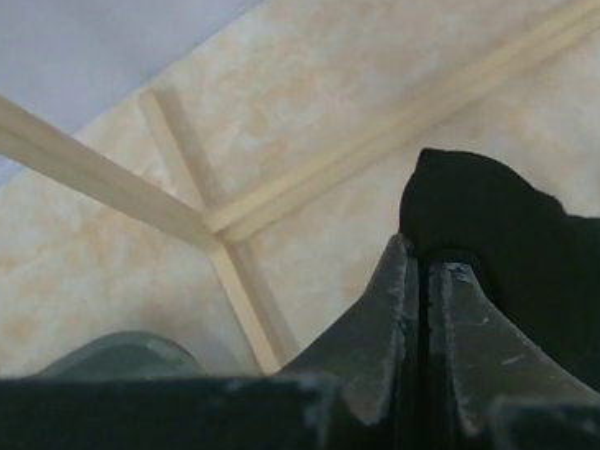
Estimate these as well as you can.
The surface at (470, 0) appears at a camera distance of 53.3 centimetres.
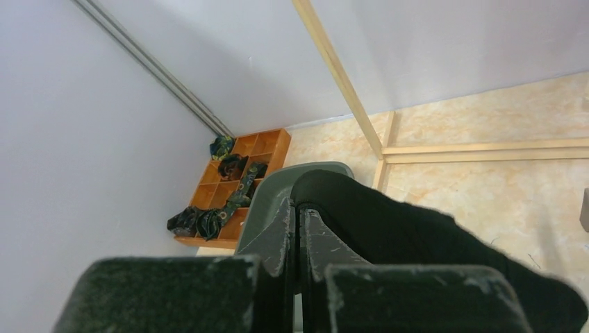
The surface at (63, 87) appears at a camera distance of 64.3 centimetres.
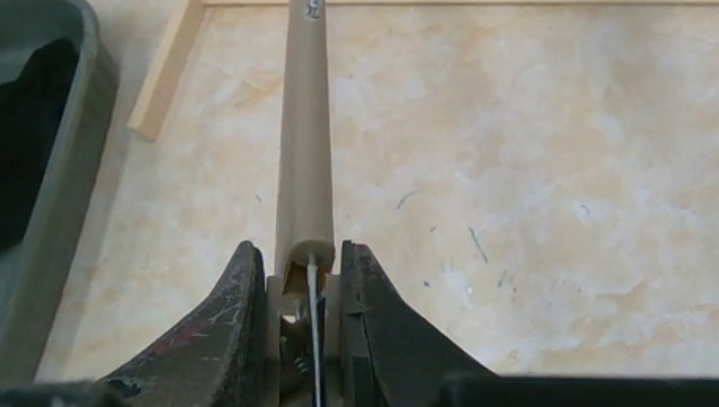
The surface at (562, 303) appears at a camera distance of 39.1 centimetres.
